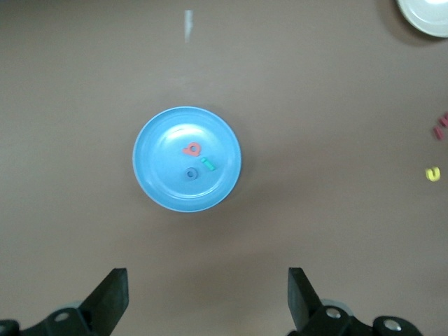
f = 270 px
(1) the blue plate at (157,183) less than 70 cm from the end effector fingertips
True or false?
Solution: True.
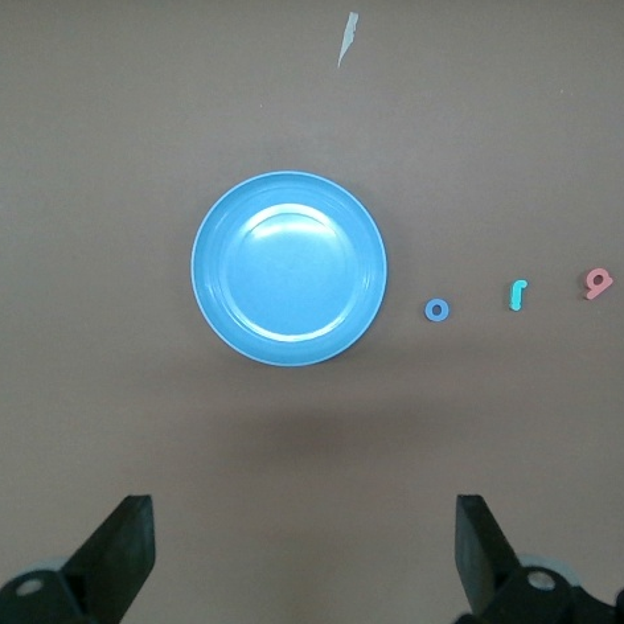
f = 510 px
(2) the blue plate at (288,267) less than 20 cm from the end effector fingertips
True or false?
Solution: False.
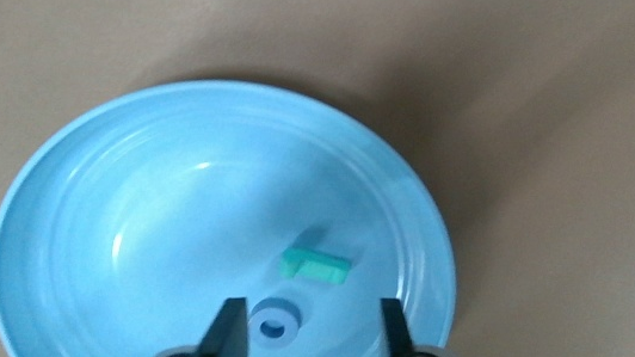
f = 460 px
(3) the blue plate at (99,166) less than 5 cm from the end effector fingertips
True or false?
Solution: False.
